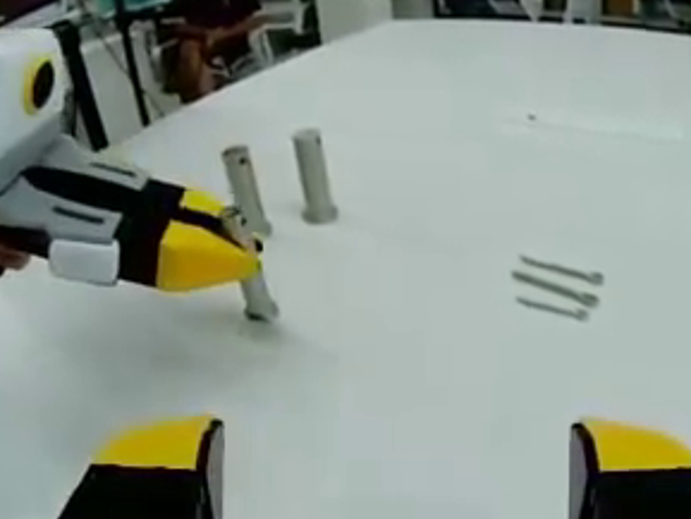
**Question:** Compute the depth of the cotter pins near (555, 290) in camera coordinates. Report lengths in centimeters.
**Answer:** Depth: 26.4 centimeters.

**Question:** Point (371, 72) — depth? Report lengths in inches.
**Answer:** That's 27.3 inches.

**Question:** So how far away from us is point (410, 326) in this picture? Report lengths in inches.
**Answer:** That's 10.3 inches.

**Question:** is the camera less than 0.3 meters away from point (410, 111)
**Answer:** No

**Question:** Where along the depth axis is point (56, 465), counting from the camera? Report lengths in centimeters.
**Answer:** 20.5 centimeters.

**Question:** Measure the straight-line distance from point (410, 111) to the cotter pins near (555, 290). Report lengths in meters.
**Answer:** Straight line: 0.331 meters.

